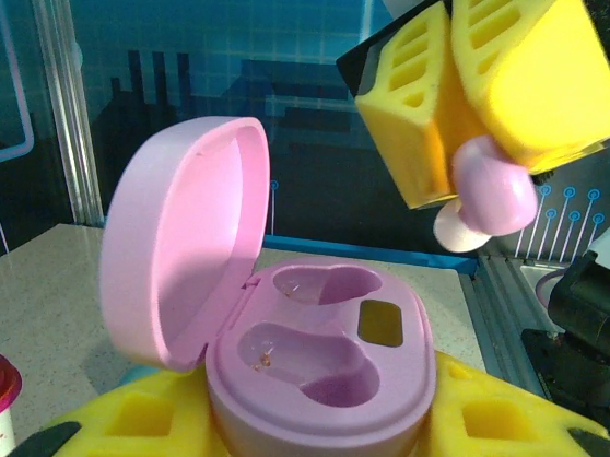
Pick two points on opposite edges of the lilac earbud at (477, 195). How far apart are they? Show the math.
Real size ≈ 1.9 cm
Edge pixels: (458, 149), (495, 235)
Apparent size = sqrt((495 - 458)^2 + (235 - 149)^2) = 94 px
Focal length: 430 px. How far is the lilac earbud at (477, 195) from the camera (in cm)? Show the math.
Depth = focal length * real size / apparent size = 430 * 1.9 / 94 = 8.7 cm
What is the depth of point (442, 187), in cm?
9.0
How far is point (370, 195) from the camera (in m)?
0.723
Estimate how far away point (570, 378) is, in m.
0.421
